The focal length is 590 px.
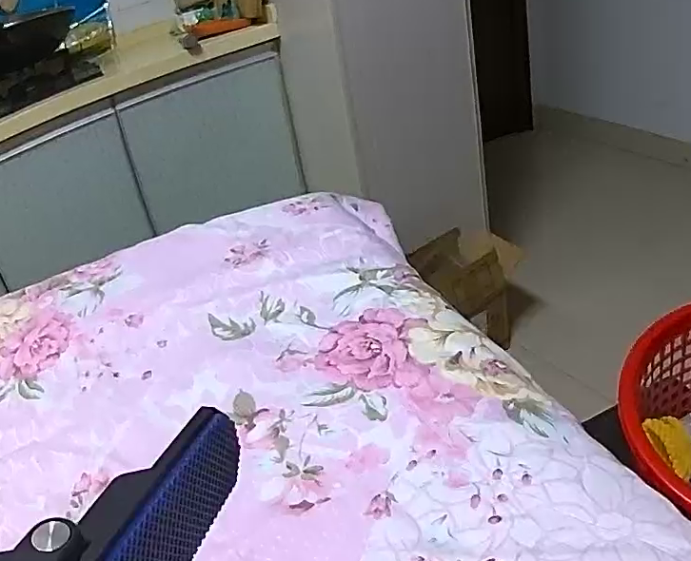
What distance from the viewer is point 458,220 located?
52.10 inches

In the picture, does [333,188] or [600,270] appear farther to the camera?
[600,270]

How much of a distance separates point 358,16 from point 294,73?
0.252m

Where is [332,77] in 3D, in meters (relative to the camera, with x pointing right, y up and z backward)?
(-0.034, 0.384, -1.076)

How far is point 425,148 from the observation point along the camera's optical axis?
3.928 ft

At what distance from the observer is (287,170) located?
1.365 meters

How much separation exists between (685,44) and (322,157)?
1.426 meters

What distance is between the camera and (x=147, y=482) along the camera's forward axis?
88mm

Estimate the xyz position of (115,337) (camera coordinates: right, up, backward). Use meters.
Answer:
(-0.186, -0.046, -0.445)

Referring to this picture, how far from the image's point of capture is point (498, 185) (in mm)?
2043

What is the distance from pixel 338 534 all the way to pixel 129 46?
1529 millimetres

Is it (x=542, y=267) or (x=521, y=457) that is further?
(x=542, y=267)

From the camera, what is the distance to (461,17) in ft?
3.622

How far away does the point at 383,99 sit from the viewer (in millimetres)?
1100

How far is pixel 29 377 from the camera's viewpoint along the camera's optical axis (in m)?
0.421

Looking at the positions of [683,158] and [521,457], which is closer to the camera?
[521,457]

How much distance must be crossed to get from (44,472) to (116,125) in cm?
93.4
